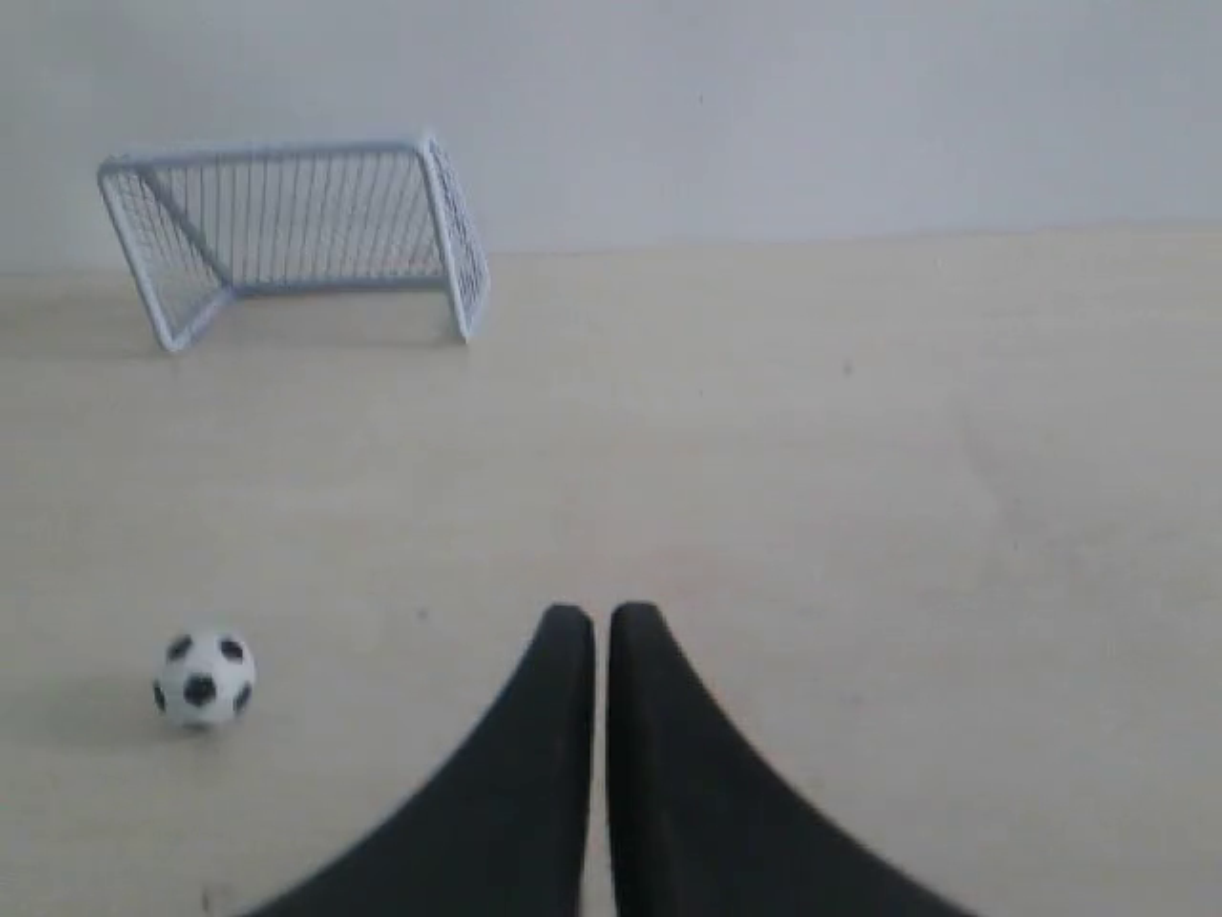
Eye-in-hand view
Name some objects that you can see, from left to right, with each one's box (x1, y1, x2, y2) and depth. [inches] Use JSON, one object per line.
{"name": "white toy soccer goal", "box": [97, 134, 489, 352], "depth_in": 25.7}
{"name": "black and white ball", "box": [153, 630, 256, 728], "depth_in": 13.4}

